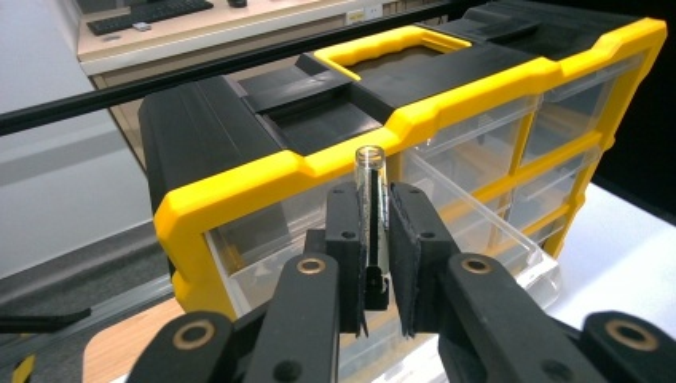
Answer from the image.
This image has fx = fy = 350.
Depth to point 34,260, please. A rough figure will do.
~1.29 meters
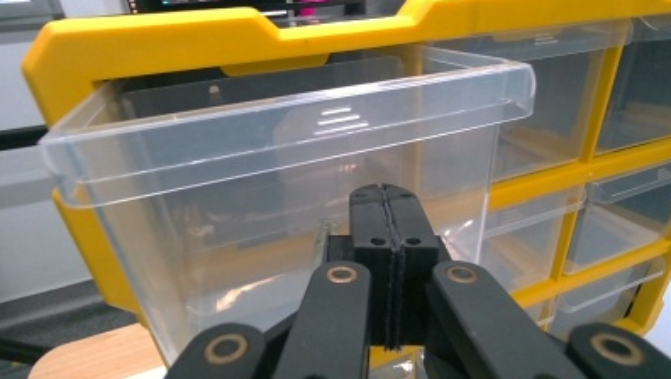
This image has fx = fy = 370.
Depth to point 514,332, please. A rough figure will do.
~0.06 meters
